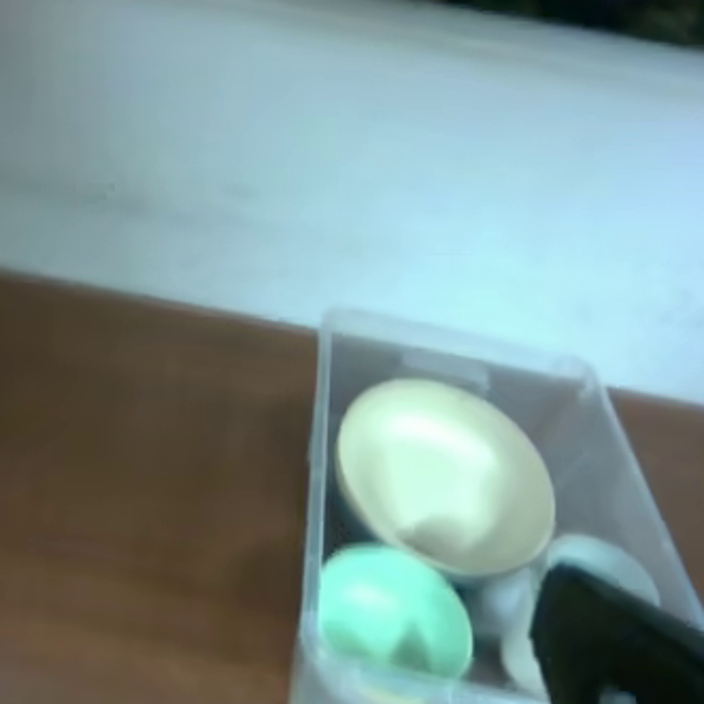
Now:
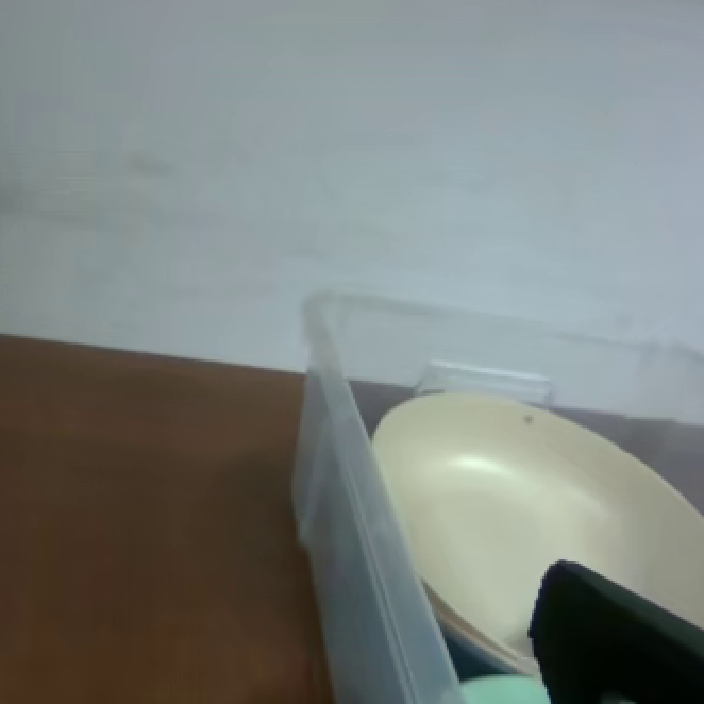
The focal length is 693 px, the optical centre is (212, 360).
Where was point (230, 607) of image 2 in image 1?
[257, 494]
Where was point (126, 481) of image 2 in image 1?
[206, 411]
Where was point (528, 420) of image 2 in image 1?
[460, 401]
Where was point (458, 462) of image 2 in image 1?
[409, 424]
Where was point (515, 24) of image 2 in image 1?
[510, 107]
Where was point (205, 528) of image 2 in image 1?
[250, 446]
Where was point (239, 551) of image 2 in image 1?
[268, 462]
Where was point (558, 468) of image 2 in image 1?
[476, 432]
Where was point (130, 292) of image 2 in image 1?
[219, 270]
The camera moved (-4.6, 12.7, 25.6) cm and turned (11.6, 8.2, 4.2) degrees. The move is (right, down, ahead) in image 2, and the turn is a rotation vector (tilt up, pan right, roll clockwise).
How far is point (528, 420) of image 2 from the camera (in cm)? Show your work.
Same point in image 1: (460, 401)
Lens distortion: small
Corrected for the turn = (460, 401) rotated by (-11.6, -8.2, -4.2) degrees = (366, 526)
Parallax in x = 366 - 528 = -162 px
Pixels from centre = 366 - 212 = 154 px
Depth = (focal length * move right - pixels from centre * move ahead) / parallax = (693 * (-4.6) - 154 * 25.6) / (-162) = (-3187.8 - 3942.4) / (-162) = -7130.2 / (-162) = 44.0 cm
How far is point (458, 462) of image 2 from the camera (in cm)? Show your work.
Same point in image 1: (409, 424)
Lens distortion: small
Corrected for the turn = (409, 424) rotated by (-11.6, -8.2, -4.2) degrees = (320, 555)
Parallax in x = 320 - 458 = -138 px
Pixels from centre = 320 - 212 = 108 px
Depth = (focal length * move right - pixels from centre * move ahead) / parallax = (693 * (-4.6) - 108 * 25.6) / (-138) = (-3187.8 - 2764.8) / (-138) = -5952.6 / (-138) = 43.1 cm
